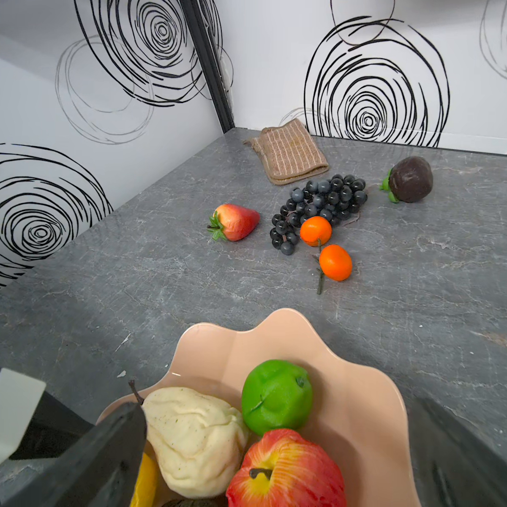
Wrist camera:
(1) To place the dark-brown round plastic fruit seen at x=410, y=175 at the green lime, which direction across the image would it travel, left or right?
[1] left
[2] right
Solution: 1
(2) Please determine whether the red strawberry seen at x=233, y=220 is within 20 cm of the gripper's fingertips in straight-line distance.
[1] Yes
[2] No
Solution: 2
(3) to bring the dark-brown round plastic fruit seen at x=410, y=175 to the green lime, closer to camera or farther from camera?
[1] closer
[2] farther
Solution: 1
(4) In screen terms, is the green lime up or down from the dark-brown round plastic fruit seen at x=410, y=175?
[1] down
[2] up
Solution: 1
